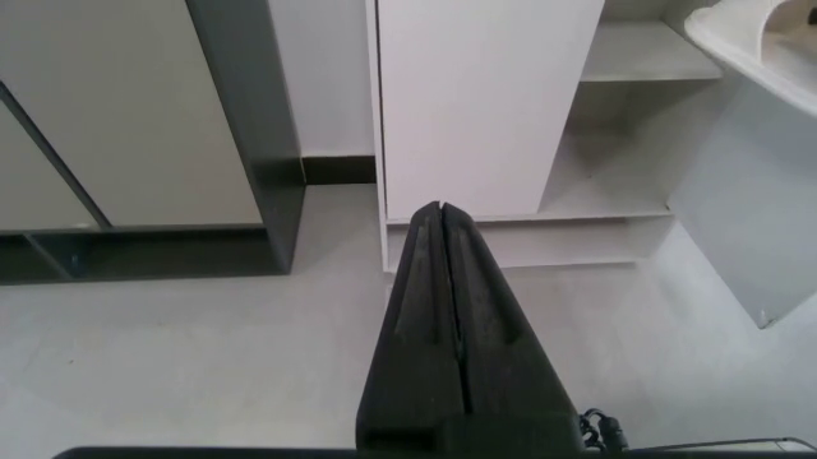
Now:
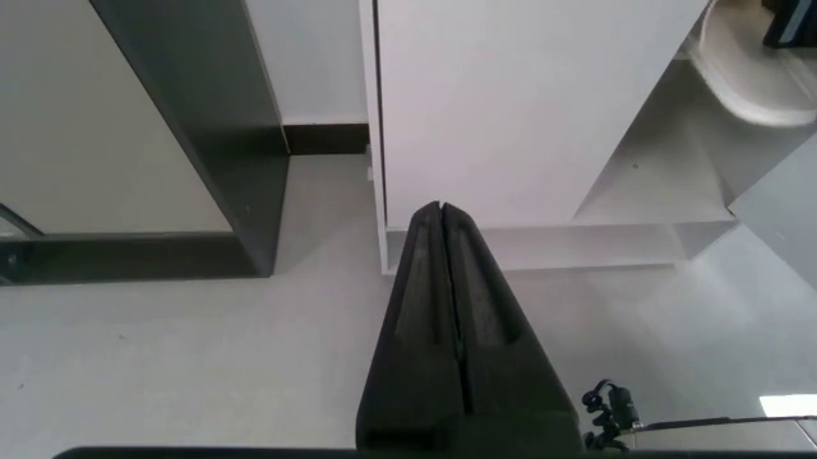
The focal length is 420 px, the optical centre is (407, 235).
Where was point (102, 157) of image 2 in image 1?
[175, 152]
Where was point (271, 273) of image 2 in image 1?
[289, 273]
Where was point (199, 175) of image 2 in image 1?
[244, 169]
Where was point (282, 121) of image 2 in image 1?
[301, 154]
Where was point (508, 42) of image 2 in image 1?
[467, 60]
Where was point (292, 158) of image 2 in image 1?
[308, 188]
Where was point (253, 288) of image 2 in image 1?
[273, 285]
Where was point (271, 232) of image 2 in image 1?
[290, 238]
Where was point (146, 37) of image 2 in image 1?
[223, 61]
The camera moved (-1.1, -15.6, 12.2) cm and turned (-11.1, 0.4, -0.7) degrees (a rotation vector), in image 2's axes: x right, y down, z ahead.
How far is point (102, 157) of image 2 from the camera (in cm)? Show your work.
Match in image 1: (175, 152)
Lens distortion: small
With the camera's turn undone = (175, 152) rotated by (11.1, -0.4, 0.7) degrees = (158, 59)
Disparity in y = 59 - 157 = -98 px
Pixels from centre = 59 - 235 = -176 px
Depth = (focal length * move down - pixels from centre * move ahead) / disparity = (420 * (-15.6) - (-176) * 12.2) / (-98) = (-6552 - (-2147.2)) / (-98) = -4404.8 / (-98) = 44.9 cm
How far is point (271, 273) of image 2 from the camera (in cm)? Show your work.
Match in image 1: (289, 273)
Lens distortion: small
With the camera's turn undone = (289, 273) rotated by (11.1, -0.4, 0.7) degrees = (286, 190)
Disparity in y = 190 - 273 = -83 px
Pixels from centre = 190 - 235 = -45 px
Depth = (focal length * move down - pixels from centre * move ahead) / disparity = (420 * (-15.6) - (-45) * 12.2) / (-83) = (-6552 - (-549)) / (-83) = -6003 / (-83) = 72.3 cm
